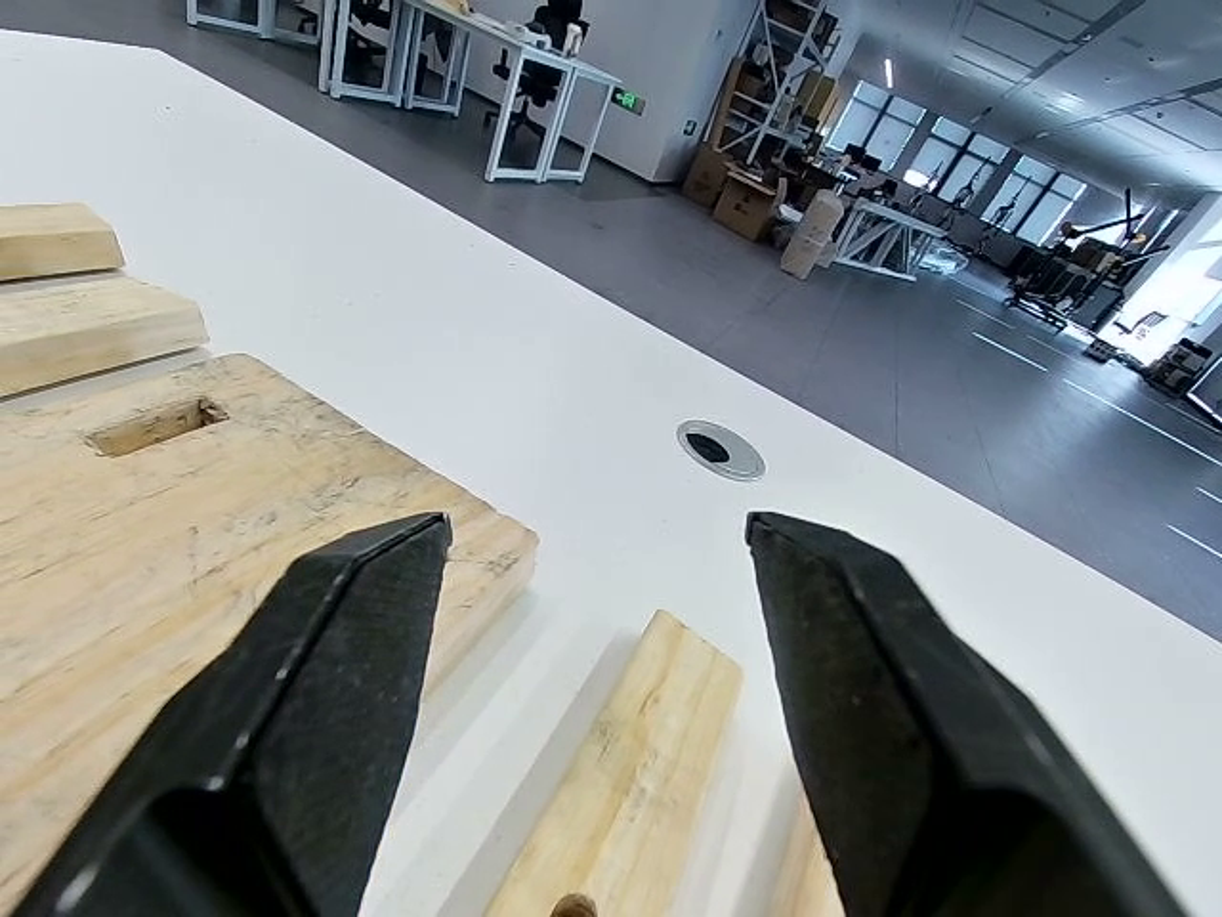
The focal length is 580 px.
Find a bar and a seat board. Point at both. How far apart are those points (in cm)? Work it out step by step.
Bar: at (629, 767), depth ≈ 15.1 cm
Seat board: at (191, 516), depth ≈ 15.8 cm
Difference in the image plane ≈ 13.5 cm
Depth difference = 15.8 - 15.1 = 0.7 cm
Distance = √(difference in the image plane² + depth difference²) = √(13.5² + 0.7²) = 13.5 cm
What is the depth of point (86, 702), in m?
0.117
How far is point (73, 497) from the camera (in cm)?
15.0
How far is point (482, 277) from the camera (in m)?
0.423
